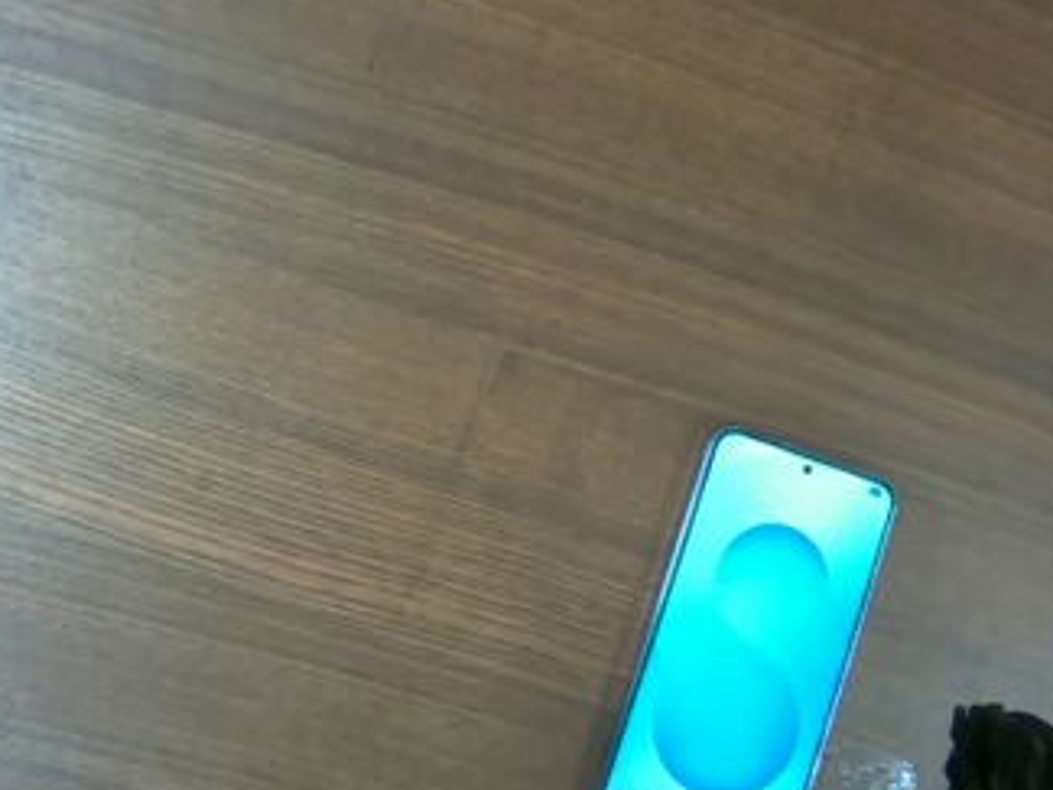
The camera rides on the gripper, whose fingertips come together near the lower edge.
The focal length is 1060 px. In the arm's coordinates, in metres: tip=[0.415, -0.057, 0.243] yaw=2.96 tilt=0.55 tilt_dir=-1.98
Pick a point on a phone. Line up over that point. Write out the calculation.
Phone: pixel (784, 528)
Spot straight below the gripper: (369, 543)
Offset right in the image ≈ 0.142 m
Offset up in the image ≈ 0.006 m
Image right, in the arm's axes = (cos(yaw), sin(yaw)) = (cos(2.96), sin(2.96)) = (-0.984, 0.181)
Image up, in the arm's axes = (-sin(yaw), cos(yaw)) = (-0.181, -0.984)
Move = offset right × image right + offset up × image up = 0.142 × (-0.984, 0.181) + 0.006 × (-0.181, -0.984) = (-0.141, 0.020) m
Goal = tip + move = (0.415, -0.057) + (-0.141, 0.020) = (0.274, -0.037) m
Distance to move = √((-0.141)² + 0.020²) = 0.142 m
Lined up already (within 0.02 m)? 0.142 ≥ 0.02, so no
